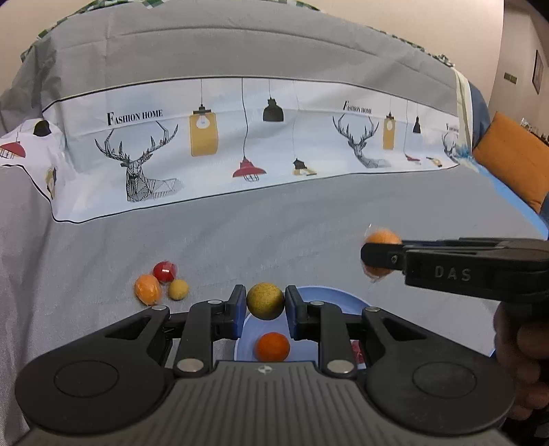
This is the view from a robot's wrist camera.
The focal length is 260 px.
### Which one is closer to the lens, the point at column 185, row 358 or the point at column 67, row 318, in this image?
The point at column 185, row 358

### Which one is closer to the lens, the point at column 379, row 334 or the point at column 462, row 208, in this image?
The point at column 379, row 334

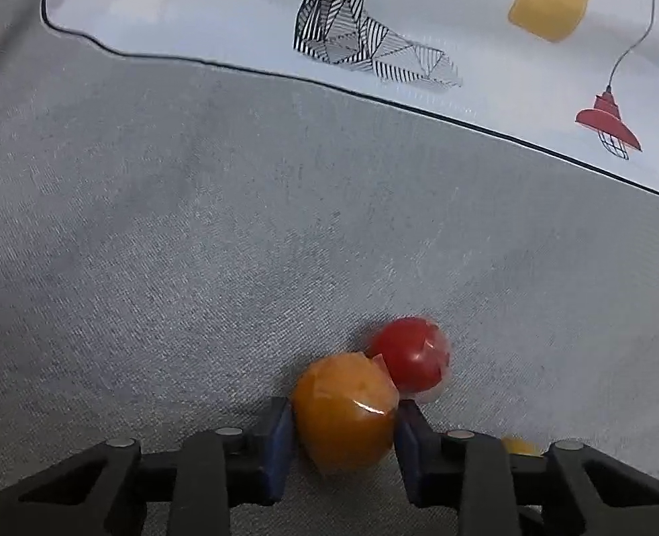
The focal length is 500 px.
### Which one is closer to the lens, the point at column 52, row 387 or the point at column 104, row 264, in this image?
The point at column 52, row 387

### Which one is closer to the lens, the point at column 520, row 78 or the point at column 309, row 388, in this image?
The point at column 309, row 388

